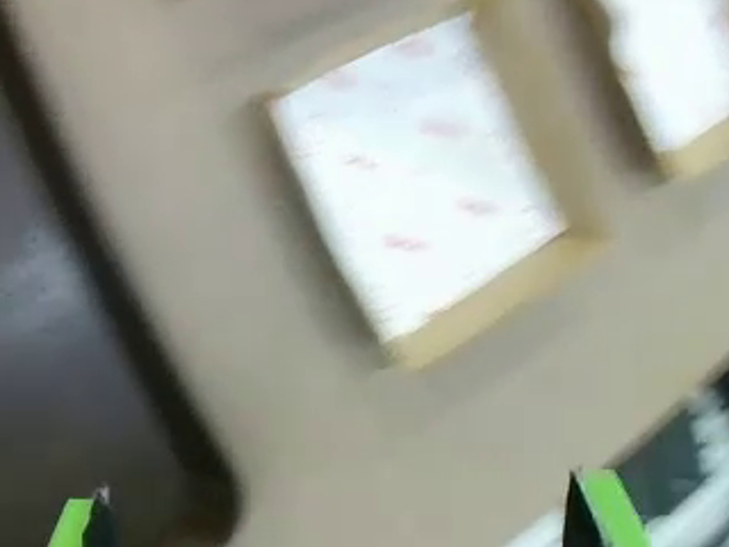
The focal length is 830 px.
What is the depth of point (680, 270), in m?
0.488
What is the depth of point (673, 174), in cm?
46.7
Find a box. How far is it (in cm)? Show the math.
Location: (452, 210)
Edge pixels: (377, 44), (511, 311)
Apparent size = sqrt((511 - 377)**2 + (311 - 44)**2) = 299 px
True size ~ 15.1 cm
Distance = focal length * true size / apparent size = 830 * 15.1 / 299 = 41.9 cm
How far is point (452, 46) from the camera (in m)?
0.424
